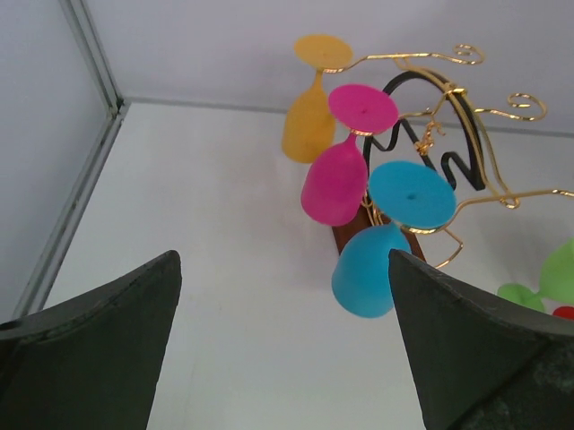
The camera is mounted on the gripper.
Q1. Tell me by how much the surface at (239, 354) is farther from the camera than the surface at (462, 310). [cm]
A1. 39.0 cm more distance.

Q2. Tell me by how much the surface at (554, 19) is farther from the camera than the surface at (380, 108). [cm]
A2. 25.1 cm more distance.

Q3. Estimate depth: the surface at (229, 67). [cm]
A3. I'd say 71.0 cm.

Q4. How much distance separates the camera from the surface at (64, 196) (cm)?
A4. 61.8 cm, roughly.

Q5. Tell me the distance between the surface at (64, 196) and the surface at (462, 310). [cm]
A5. Somewhere around 69.6 cm.

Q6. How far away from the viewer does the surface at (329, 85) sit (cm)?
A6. The depth is 74.3 cm.

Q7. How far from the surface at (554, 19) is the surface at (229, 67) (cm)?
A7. Somewhere around 60.3 cm.

